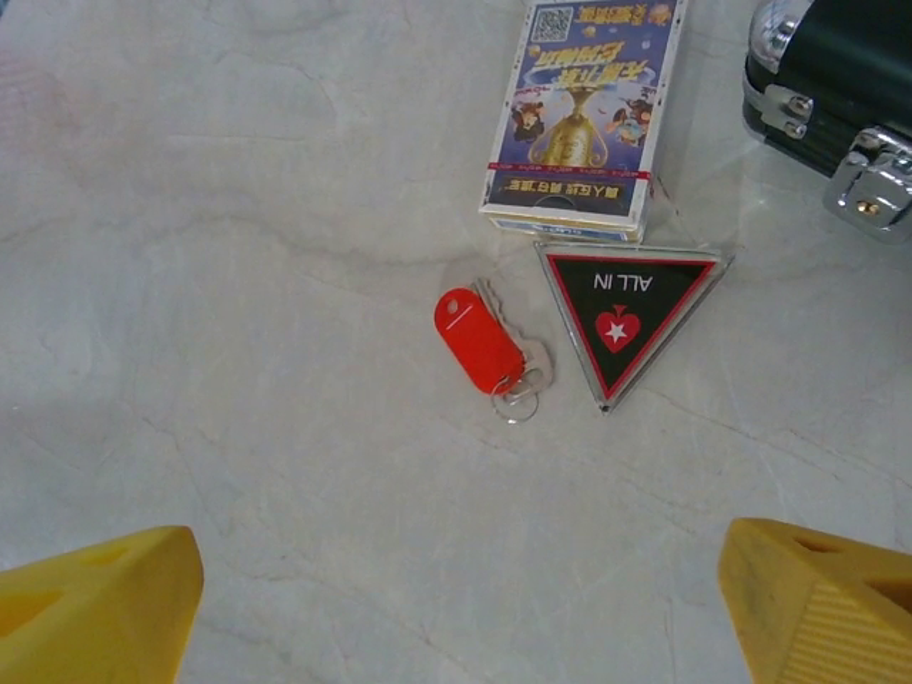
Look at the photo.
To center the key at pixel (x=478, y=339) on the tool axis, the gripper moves 0.9 centimetres right and 2.4 centimetres down.
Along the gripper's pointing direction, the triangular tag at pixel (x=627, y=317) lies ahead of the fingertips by 11.3 centimetres.
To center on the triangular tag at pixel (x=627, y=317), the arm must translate right.
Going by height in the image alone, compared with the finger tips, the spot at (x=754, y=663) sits lower.
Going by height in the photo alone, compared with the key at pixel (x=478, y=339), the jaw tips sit lower.
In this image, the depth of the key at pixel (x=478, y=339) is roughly 22.1 centimetres.
